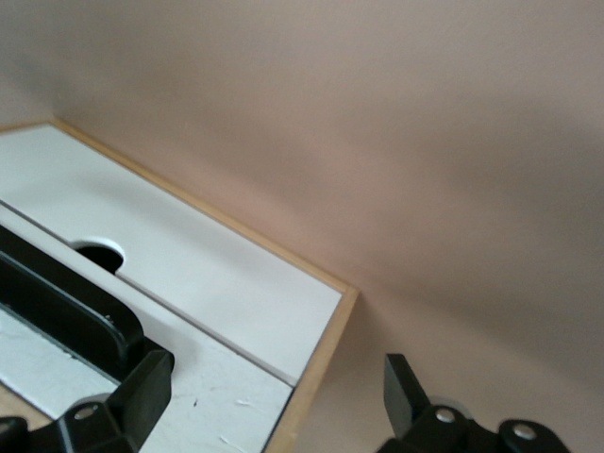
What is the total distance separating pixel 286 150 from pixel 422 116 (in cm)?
10.0

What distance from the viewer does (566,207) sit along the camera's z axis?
22.2cm

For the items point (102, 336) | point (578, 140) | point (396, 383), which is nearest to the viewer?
point (396, 383)

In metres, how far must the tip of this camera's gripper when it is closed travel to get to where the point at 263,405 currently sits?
0.06

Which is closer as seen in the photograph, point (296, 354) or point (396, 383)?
point (396, 383)

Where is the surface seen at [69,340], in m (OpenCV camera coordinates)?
(-0.125, 0.060, 0.193)

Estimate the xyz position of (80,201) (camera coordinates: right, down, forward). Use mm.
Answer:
(-170, -20, 276)

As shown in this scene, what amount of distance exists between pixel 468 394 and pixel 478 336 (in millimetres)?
65

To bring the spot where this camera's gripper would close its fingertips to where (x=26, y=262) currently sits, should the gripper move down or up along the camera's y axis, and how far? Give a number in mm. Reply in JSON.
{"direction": "up", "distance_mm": 41}

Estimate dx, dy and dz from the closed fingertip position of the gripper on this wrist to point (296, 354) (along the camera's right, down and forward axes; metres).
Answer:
(0.006, 0.022, 0.072)

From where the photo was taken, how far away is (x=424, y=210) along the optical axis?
25.7 cm

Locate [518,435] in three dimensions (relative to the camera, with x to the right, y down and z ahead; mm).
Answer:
(55, 54, 93)

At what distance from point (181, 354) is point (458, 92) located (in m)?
0.22

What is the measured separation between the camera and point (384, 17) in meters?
0.21

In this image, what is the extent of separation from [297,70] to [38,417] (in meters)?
0.24

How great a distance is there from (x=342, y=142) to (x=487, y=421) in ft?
0.90

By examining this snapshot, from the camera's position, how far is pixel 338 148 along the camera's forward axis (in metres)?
0.26

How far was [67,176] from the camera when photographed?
29.2 cm

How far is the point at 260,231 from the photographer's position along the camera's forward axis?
0.32 metres

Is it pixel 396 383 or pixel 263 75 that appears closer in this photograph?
pixel 396 383

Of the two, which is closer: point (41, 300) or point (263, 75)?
point (41, 300)

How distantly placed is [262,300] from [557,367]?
22.7cm

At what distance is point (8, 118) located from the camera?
376 mm

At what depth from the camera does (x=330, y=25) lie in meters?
0.23

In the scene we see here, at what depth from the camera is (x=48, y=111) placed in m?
0.35

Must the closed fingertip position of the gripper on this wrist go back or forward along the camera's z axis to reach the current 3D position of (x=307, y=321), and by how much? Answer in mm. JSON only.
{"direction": "forward", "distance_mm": 97}

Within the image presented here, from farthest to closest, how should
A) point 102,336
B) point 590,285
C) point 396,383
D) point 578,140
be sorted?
point 590,285 → point 578,140 → point 102,336 → point 396,383
